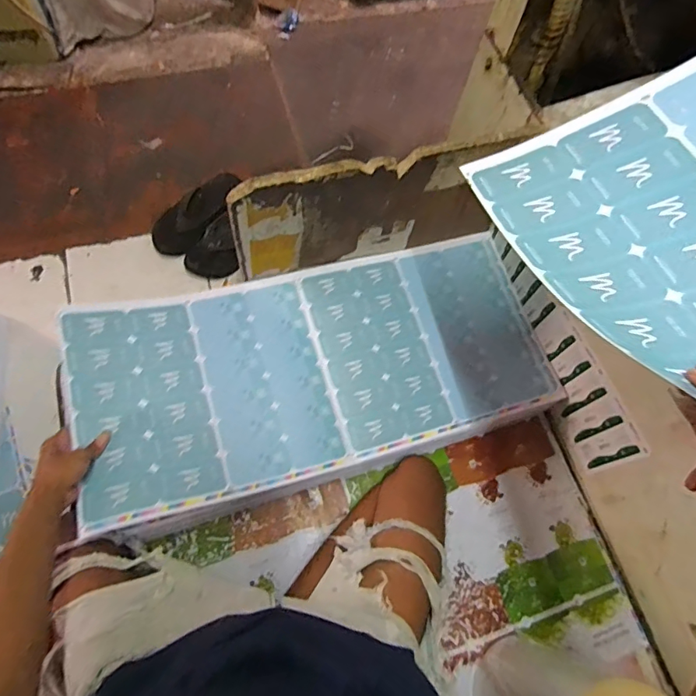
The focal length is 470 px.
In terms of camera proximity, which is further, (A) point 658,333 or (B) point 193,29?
(B) point 193,29

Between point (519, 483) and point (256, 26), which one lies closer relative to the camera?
point (519, 483)

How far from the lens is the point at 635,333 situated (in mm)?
371

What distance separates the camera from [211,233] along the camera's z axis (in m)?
1.111

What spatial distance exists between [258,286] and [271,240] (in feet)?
0.365

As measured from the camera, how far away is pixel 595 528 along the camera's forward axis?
87.5 cm

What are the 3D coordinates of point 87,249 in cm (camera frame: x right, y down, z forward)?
(-62.0, -23.4, 112.3)

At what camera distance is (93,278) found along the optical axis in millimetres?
1089

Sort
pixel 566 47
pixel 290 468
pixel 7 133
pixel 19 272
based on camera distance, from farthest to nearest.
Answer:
pixel 7 133
pixel 19 272
pixel 566 47
pixel 290 468

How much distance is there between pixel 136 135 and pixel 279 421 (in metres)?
0.927

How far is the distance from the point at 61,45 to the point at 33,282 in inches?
28.43

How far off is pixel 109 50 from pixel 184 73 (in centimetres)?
24.6

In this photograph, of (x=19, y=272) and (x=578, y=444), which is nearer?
(x=578, y=444)

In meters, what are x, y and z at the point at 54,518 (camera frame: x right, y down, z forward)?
(-0.333, 0.193, 0.536)

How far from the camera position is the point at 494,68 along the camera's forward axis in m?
0.826

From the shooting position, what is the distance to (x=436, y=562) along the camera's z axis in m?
0.654

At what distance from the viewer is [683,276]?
1.325 ft

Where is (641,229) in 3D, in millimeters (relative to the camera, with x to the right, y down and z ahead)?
(272, -110, 438)

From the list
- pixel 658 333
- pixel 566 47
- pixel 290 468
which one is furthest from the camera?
pixel 566 47

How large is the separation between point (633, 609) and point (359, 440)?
58.0cm

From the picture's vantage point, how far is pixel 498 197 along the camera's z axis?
49.1 cm

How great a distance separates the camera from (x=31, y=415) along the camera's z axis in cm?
100.2

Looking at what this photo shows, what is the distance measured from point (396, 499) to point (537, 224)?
18.47 inches
